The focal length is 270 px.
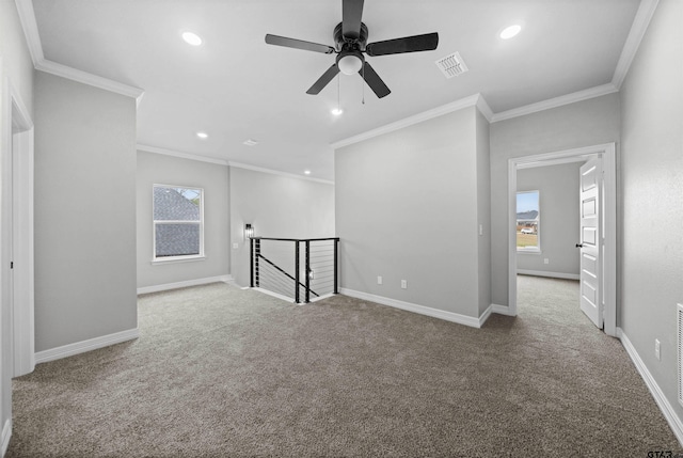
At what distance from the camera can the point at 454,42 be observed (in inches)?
85.9

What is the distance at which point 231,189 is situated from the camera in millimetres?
5977

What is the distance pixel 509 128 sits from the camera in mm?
3467

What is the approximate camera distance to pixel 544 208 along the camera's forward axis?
6.20 meters

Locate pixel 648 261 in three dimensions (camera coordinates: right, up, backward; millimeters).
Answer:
(2296, -240, -2012)

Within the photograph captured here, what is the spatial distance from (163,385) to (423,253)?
9.78ft

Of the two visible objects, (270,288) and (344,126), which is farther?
(270,288)

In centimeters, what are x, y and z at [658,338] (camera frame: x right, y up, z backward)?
(215, -75, -182)

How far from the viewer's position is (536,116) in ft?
10.8

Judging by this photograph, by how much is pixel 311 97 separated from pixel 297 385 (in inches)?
114

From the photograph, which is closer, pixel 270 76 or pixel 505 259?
pixel 270 76

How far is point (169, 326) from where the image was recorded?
3.18 metres

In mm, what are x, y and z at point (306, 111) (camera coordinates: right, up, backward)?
(-449, 1519, -3479)

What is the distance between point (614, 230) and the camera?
281 cm

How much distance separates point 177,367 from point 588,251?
4.69 m

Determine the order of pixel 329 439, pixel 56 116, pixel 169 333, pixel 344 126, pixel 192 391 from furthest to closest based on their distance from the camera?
1. pixel 344 126
2. pixel 169 333
3. pixel 56 116
4. pixel 192 391
5. pixel 329 439

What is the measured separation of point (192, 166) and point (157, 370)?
4325 millimetres

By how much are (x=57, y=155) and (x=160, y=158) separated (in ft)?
9.22

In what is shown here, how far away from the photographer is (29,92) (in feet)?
7.09

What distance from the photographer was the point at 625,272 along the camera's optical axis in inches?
103

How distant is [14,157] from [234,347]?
2.34 m

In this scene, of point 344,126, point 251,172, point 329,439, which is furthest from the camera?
point 251,172

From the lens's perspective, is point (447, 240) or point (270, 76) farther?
point (447, 240)
